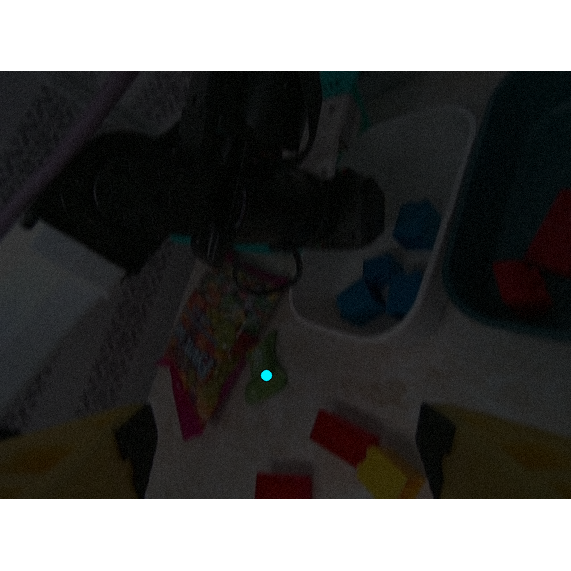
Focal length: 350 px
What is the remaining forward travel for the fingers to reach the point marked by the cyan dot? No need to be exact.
Roughly 29 centimetres.
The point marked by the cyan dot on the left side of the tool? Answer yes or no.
Yes.
